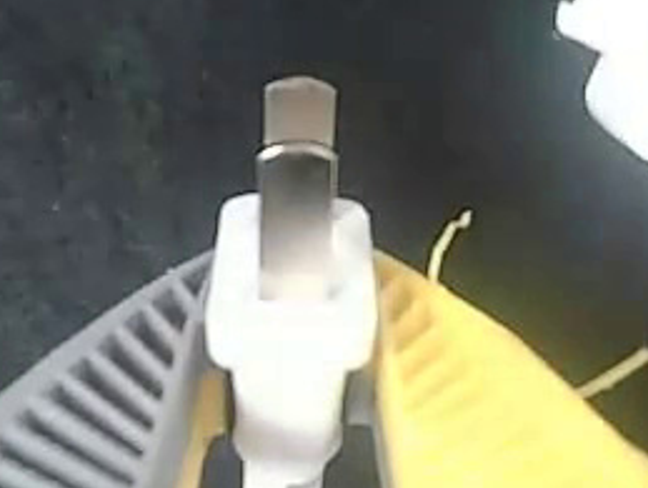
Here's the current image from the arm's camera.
Which is closest to the camera between point (x=586, y=294) and point (x=441, y=306)? point (x=441, y=306)
i need the depth for point (x=48, y=48)
Give it in cm. Number only. 13.3
Point (x=641, y=103) or point (x=21, y=341): which one is nearer the camera? point (x=641, y=103)
Where along the depth axis is the white two-prong plug at (x=283, y=339), counting from the camera? Give it in cm. Number only. 10.9
Which of point (x=564, y=344) and point (x=298, y=208) is the camera farther from? point (x=564, y=344)
The white two-prong plug at (x=283, y=339) from point (x=298, y=208), distance? Give it in cm. Number only. 1.3
